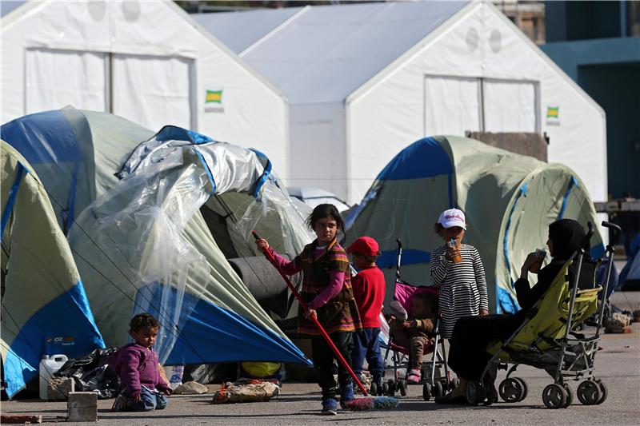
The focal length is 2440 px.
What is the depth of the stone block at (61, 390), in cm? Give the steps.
Edge pixels: (47, 389), (74, 389)
Physical size: about 20.6 cm
Apparent size = 74 - 47 = 27 px
Depth = focal length * physical size / apparent size = 2440 * 20.6 / 27 = 1861.6 cm
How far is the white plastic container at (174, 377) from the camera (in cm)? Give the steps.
Edge pixels: (173, 365), (173, 390)
Physical size: about 19.8 cm
Apparent size = 390 - 365 = 25 px
Depth = focal length * physical size / apparent size = 2440 * 19.8 / 25 = 1932.5 cm
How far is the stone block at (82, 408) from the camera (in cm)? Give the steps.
Edge pixels: (67, 406), (97, 406)
Physical size: about 19.8 cm
Apparent size = 97 - 67 = 30 px
Depth = focal length * physical size / apparent size = 2440 * 19.8 / 30 = 1610.4 cm
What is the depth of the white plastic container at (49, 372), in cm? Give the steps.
Edge pixels: (63, 354), (40, 399)
Physical size: about 38.7 cm
Apparent size = sqrt((63 - 40)^2 + (399 - 354)^2) = 51 px
Depth = focal length * physical size / apparent size = 2440 * 38.7 / 51 = 1851.5 cm
